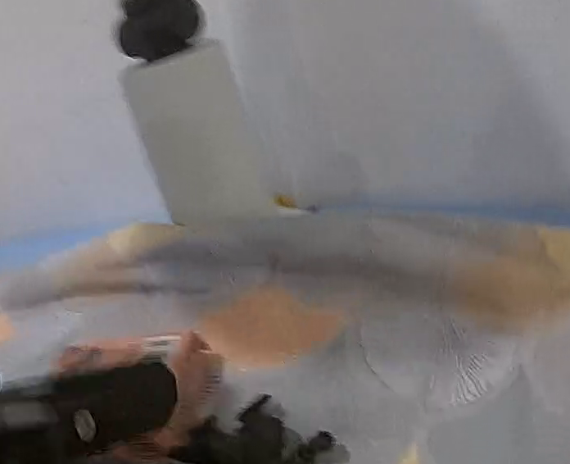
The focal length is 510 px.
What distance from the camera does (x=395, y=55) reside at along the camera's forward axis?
220 millimetres

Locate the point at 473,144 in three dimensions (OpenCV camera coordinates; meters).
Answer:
(0.089, -0.047, 0.230)

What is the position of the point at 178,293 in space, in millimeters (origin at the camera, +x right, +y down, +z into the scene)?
(-48, 26, 225)

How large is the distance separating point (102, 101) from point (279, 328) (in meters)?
0.194

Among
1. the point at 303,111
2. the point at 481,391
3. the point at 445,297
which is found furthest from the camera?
the point at 303,111

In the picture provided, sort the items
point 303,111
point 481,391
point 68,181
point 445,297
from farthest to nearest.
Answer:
point 68,181, point 303,111, point 445,297, point 481,391

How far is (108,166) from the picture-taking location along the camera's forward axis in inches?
12.56

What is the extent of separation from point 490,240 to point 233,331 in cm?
11.1

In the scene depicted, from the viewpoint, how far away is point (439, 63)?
215mm

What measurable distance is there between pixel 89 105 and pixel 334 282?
199mm

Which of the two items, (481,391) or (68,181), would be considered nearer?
(481,391)

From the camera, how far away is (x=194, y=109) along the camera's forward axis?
0.188 meters

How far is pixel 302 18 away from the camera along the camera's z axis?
223 millimetres

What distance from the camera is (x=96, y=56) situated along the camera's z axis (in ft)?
0.892

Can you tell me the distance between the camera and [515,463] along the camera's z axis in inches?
4.74

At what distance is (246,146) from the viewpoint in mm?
207

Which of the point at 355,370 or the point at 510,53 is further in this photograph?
the point at 510,53

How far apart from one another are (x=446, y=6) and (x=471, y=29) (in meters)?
0.015

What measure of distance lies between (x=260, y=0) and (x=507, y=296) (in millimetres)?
173

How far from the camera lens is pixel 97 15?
0.256 m

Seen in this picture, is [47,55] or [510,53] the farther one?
[47,55]

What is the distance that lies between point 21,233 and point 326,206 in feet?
0.843

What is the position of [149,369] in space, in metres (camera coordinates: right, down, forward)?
(-0.032, 0.031, 0.112)
